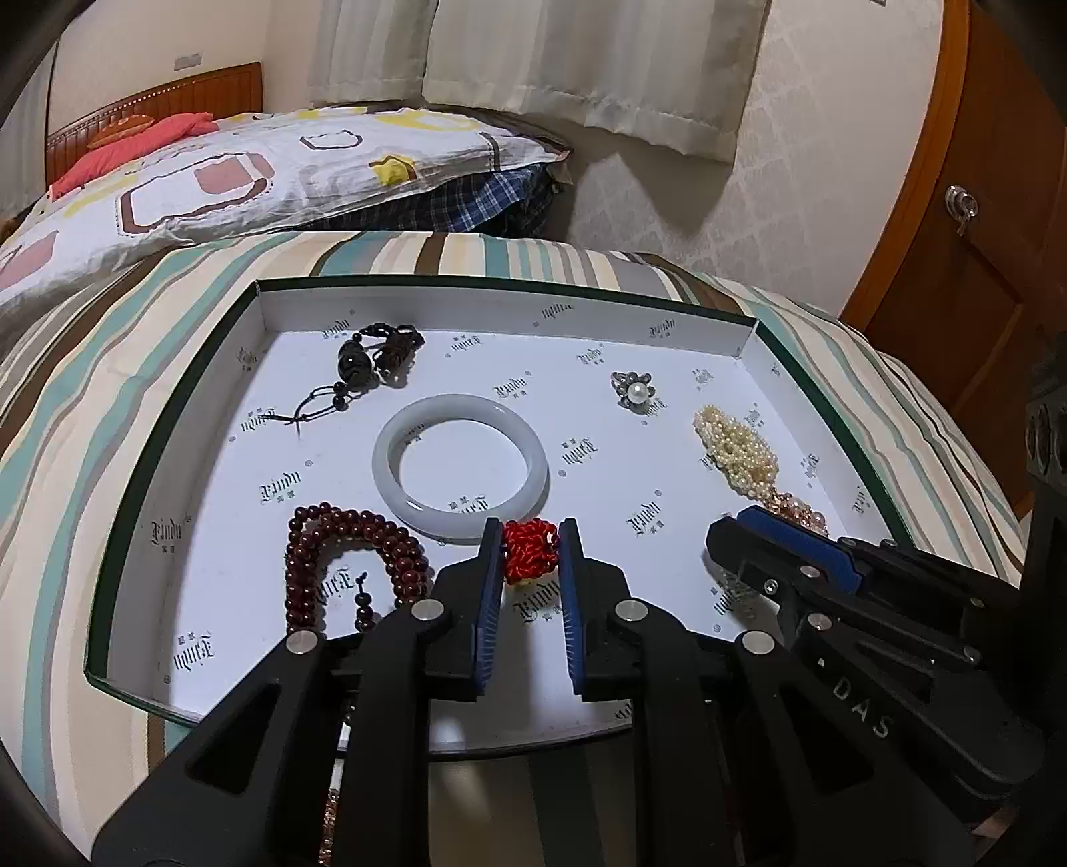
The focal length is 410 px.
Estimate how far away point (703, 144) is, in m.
0.586
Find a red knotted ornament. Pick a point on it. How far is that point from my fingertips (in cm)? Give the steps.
Where the fingertips would meet: pixel (533, 538), depth ≈ 13.1 cm
Red knotted ornament: pixel (531, 561), depth ≈ 11.5 cm
Forward = object depth - fingertip depth = 11.5 - 13.1 = -1.6 cm
Right of the fingertips ≈ -0.1 cm
Down from the fingertips ≈ 0.3 cm
Distance = √(forward² + right² + down²) = √((-1.6)² + (-0.1)² + 0.3²) = 1.6 cm
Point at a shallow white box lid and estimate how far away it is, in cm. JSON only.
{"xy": [747, 337], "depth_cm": 26.5}
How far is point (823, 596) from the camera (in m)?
0.083
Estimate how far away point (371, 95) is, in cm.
86.4
